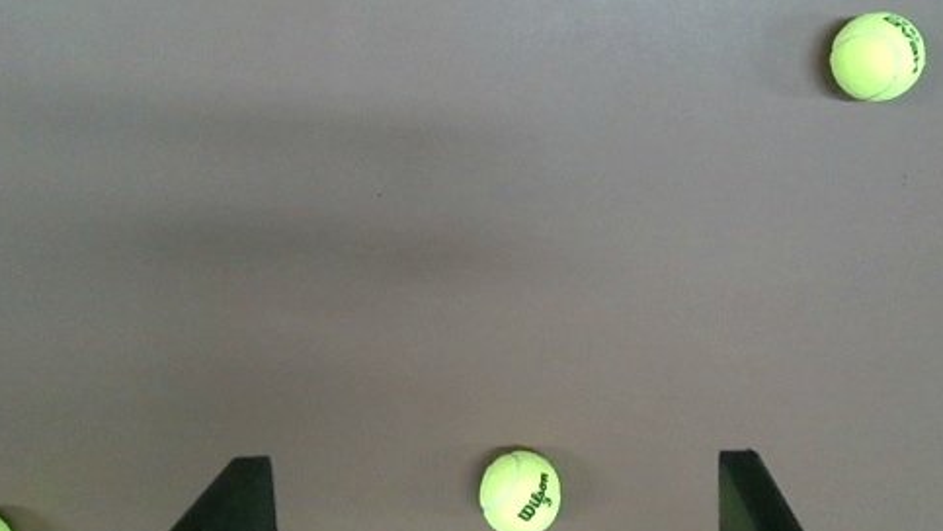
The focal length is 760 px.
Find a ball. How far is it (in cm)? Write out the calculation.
Location: (879, 47)
Edges: (877, 12), (877, 100)
Size in the image = 100 - 12 = 88 px
Actual size ≈ 6.5 cm
Distance = focal length · actual size / size in the image = 760 · 6.5 / 88 = 56.1 cm
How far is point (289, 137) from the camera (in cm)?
59.8
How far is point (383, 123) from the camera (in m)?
0.60
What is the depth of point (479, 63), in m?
0.59
